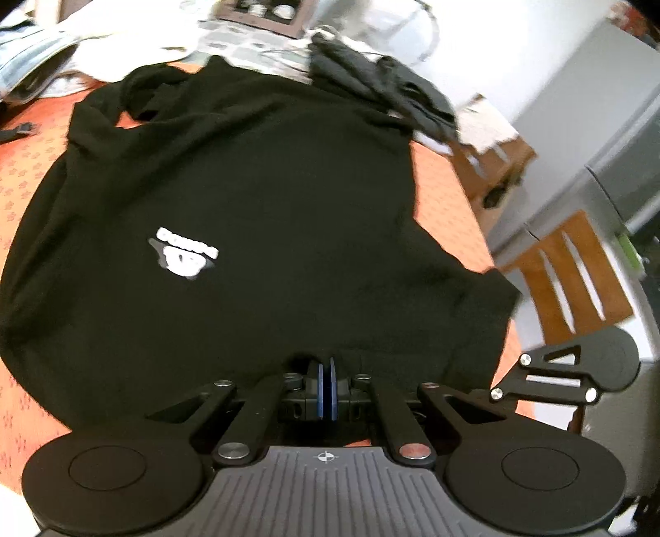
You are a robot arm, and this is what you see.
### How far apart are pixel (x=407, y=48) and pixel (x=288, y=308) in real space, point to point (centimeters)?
88.5 centimeters

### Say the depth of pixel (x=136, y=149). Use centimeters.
25.1 centimeters

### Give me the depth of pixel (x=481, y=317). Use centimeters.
34.8 centimeters

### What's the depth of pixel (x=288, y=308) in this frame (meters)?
0.244 meters

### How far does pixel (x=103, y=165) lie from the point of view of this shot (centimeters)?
22.7 centimeters

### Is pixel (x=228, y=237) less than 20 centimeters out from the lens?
no

